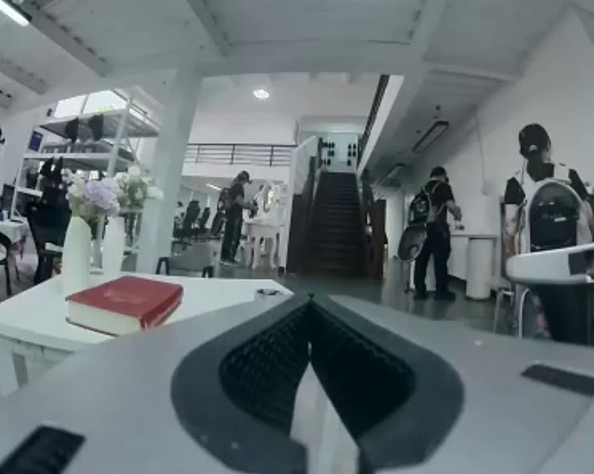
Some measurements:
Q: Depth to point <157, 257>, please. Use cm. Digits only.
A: 212.2
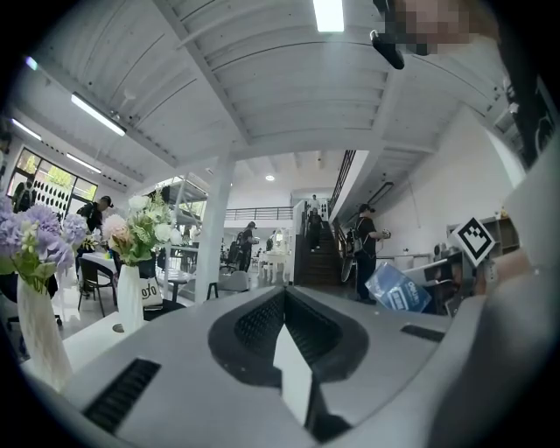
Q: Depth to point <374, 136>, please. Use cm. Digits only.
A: 154.7
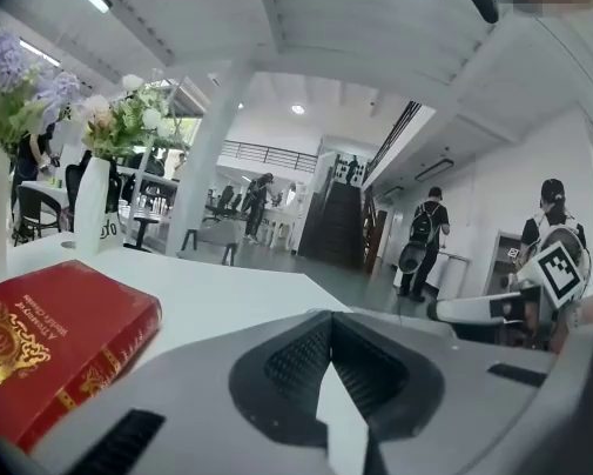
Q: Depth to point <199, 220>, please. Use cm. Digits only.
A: 182.3
